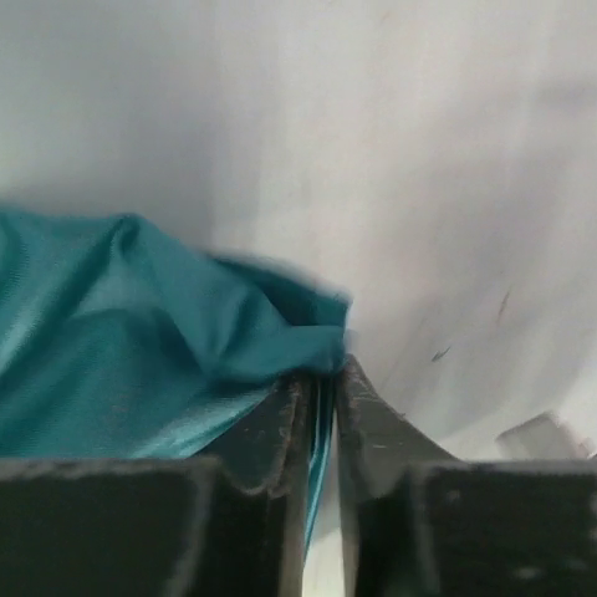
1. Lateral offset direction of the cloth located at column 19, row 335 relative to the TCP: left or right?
Confirmed: left.
